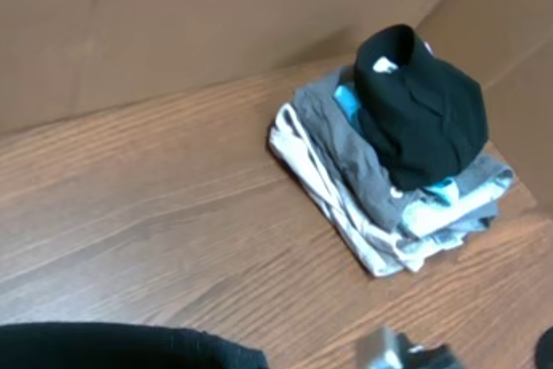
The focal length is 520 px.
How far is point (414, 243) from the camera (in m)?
0.673
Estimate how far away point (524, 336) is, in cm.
73.3
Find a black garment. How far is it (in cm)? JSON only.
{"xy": [423, 119], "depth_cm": 65.2}
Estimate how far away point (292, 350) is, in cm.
59.1
